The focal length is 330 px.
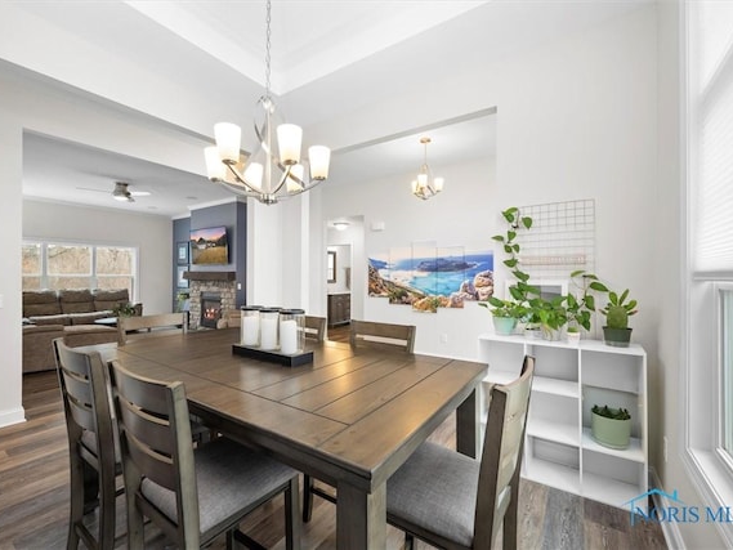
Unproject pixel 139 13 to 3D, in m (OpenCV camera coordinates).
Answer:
(-1.42, -1.64, 2.02)

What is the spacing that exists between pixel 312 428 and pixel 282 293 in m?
3.02

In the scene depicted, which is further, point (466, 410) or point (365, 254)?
point (365, 254)

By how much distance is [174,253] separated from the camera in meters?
8.31

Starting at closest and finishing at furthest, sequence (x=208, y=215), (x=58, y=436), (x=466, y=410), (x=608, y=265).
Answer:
(x=466, y=410) → (x=608, y=265) → (x=58, y=436) → (x=208, y=215)

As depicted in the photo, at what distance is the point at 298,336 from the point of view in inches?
64.7

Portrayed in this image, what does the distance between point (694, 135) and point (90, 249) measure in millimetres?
9419

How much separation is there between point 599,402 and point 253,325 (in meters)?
2.08

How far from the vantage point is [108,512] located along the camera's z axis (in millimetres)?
1223

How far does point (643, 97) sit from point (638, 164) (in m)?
0.38

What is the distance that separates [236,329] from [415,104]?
2352 millimetres

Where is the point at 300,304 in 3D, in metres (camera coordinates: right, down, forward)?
(-0.74, 0.33, 3.65)

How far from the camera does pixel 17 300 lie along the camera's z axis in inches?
110

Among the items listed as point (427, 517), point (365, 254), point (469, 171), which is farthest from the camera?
point (365, 254)

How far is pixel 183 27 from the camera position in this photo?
7.35 ft

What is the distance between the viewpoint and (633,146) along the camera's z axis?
6.56ft

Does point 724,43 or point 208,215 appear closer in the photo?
point 724,43

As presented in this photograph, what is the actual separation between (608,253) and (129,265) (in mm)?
9092

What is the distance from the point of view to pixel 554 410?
216 cm

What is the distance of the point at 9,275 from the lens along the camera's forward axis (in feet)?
9.00

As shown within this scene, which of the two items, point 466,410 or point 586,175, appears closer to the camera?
point 466,410

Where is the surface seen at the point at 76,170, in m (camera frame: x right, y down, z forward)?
(-4.32, -1.55, 4.76)

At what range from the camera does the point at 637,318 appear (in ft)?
6.59
